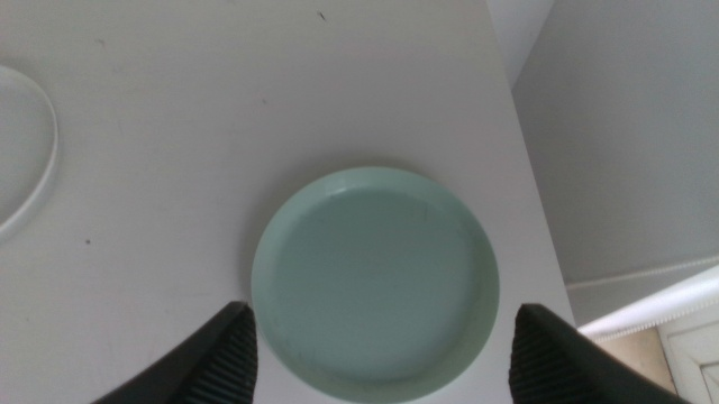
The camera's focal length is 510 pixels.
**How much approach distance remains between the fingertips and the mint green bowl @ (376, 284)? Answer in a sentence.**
Only counting the approach direction, the mint green bowl @ (376, 284) is forward of the fingertip plane by 25.0 centimetres.

